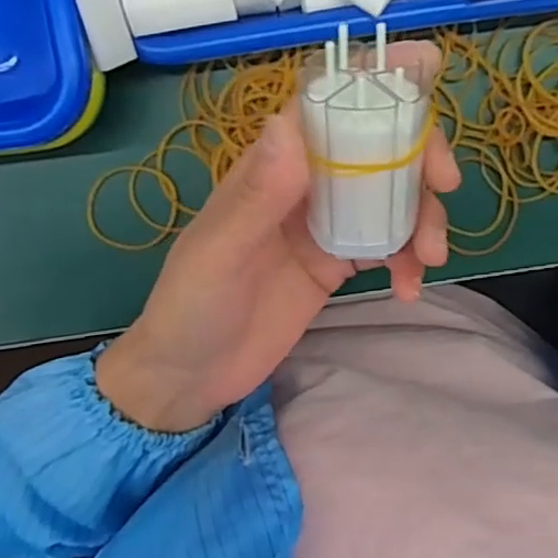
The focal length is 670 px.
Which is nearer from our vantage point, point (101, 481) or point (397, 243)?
point (397, 243)

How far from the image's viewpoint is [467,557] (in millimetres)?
232

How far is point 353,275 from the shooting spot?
0.277 m

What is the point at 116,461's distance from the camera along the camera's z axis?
28.0 centimetres

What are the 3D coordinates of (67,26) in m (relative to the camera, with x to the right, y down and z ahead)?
(-0.085, -0.102, 0.274)

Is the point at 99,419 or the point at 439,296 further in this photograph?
the point at 439,296

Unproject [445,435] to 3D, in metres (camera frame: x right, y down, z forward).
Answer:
(0.069, 0.065, 0.278)

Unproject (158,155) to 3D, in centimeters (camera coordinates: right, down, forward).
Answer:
(-5.8, -6.0, 33.0)

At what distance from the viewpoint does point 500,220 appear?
327 millimetres

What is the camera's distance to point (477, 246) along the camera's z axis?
331mm

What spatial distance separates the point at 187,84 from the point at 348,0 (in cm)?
8.8

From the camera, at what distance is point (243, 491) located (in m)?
0.249

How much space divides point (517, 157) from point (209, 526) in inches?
8.58

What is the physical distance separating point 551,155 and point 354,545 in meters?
0.207

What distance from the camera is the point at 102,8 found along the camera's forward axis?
275 millimetres

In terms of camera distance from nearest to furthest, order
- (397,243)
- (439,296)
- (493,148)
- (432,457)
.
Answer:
(397,243) → (432,457) → (493,148) → (439,296)

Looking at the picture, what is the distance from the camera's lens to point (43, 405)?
28.1cm

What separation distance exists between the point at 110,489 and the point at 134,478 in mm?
11

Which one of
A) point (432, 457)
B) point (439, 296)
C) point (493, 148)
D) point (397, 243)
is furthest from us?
point (439, 296)

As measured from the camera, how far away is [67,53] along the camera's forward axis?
276 mm

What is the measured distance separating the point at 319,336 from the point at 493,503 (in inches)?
6.06

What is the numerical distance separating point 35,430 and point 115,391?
0.135ft

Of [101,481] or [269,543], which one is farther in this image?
[101,481]
